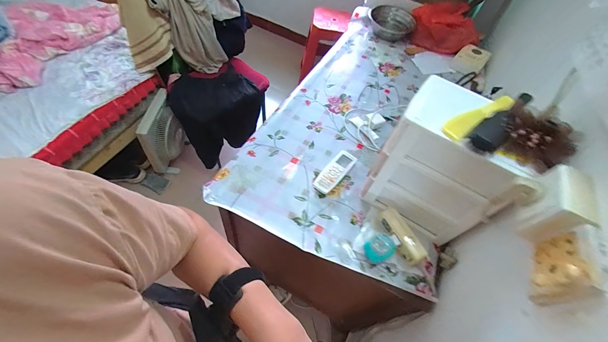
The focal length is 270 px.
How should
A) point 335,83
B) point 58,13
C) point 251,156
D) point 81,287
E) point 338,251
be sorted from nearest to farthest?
point 81,287, point 338,251, point 251,156, point 335,83, point 58,13

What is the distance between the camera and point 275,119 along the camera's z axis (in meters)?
0.860

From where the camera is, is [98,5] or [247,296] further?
[98,5]

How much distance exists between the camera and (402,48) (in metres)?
1.184

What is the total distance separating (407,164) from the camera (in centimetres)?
57.0

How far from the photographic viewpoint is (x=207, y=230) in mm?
345

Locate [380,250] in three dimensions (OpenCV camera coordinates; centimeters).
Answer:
(15.9, 16.5, 56.5)

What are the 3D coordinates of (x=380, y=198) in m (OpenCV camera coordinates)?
(0.199, 0.071, 0.706)

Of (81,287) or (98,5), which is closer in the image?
(81,287)

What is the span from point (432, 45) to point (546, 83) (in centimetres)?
65.3

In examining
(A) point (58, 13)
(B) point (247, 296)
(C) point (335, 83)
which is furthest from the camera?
(A) point (58, 13)

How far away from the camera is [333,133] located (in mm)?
859

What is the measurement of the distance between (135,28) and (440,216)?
129.6cm

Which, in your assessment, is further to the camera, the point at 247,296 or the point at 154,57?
the point at 154,57

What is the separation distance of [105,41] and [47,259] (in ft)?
4.783

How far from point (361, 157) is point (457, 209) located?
11.94 inches

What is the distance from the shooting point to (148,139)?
4.578ft

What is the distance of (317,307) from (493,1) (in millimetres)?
1855

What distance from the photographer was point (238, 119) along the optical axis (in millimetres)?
1475

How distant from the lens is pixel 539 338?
328 mm

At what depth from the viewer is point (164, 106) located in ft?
4.467

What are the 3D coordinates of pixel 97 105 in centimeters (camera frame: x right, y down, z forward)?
(-84.7, -26.7, 111.3)

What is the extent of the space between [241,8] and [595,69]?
4.329 ft
